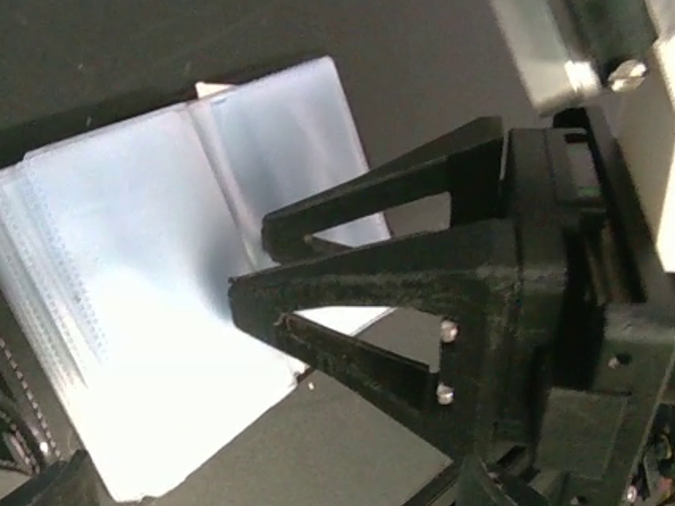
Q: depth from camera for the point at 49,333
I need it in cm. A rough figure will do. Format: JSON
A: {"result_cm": 15}
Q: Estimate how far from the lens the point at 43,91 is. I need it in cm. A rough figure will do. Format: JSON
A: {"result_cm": 16}
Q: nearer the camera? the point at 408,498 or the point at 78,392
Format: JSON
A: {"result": "point at 78,392"}
